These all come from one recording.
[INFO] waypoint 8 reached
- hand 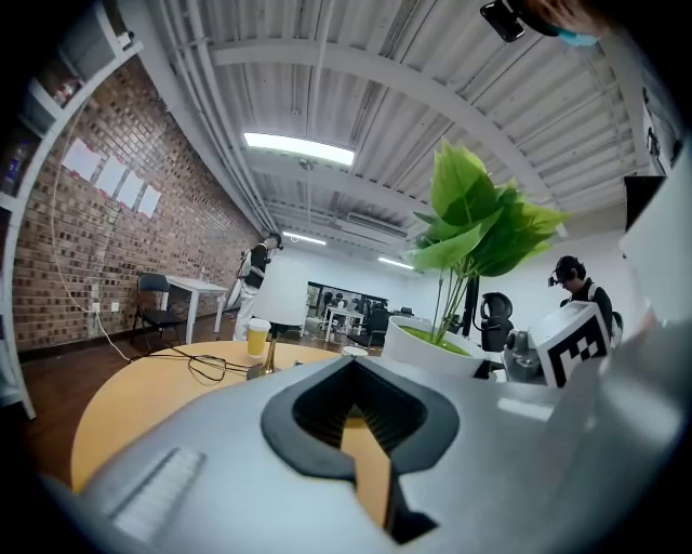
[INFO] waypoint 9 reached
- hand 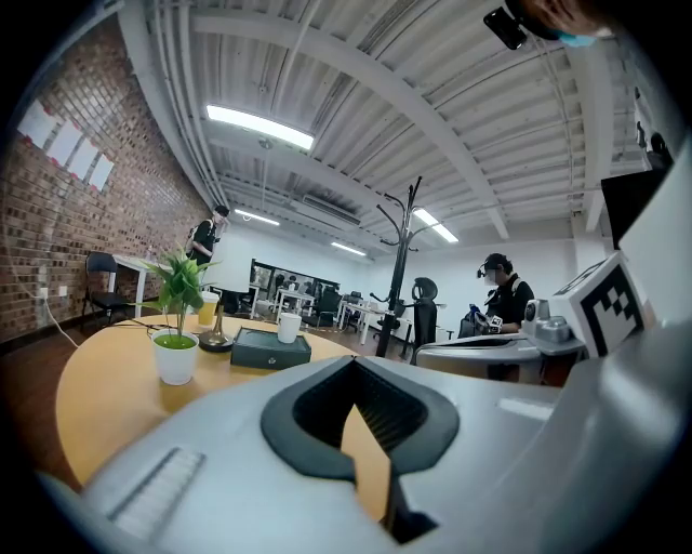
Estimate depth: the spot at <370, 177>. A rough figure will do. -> The spot at <370, 177> sits about 2.5 m away.
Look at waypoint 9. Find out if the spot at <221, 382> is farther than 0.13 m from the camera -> Yes.
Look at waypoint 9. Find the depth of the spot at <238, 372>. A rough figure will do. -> That's 0.4 m.
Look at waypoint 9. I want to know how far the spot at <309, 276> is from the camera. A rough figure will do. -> I'd say 4.9 m.
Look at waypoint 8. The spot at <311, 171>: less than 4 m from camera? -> Yes.
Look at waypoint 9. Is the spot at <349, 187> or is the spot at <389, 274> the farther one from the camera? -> The spot at <389, 274>, I'd say.
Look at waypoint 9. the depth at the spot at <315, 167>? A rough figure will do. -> Somewhere near 2.2 m.
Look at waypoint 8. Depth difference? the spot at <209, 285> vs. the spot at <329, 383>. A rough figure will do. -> The spot at <209, 285> is 1.9 m farther back.
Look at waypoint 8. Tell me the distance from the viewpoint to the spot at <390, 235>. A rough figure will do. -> I'd estimate 3.4 m.
